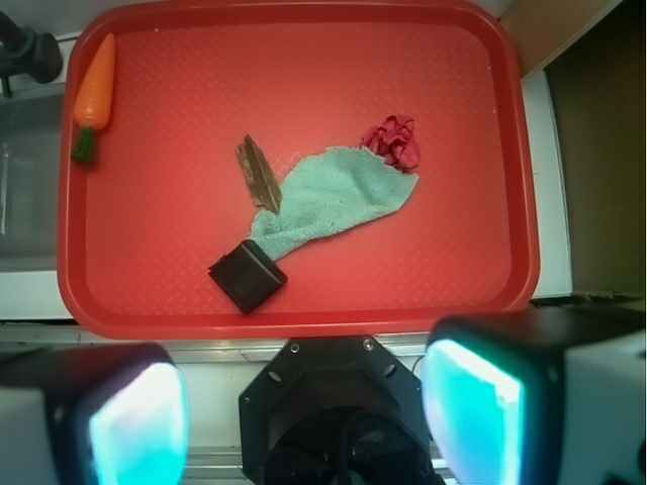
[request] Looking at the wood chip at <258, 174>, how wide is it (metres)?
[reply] Roughly 0.025 metres
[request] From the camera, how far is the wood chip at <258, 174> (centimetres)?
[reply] Roughly 28.0 centimetres
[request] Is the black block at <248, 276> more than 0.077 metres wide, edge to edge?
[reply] No
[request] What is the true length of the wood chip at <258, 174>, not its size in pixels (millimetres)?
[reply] Roughly 70 millimetres
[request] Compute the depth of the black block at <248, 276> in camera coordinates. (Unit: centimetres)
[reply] Roughly 26.5 centimetres
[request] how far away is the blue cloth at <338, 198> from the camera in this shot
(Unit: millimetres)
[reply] Roughly 283 millimetres
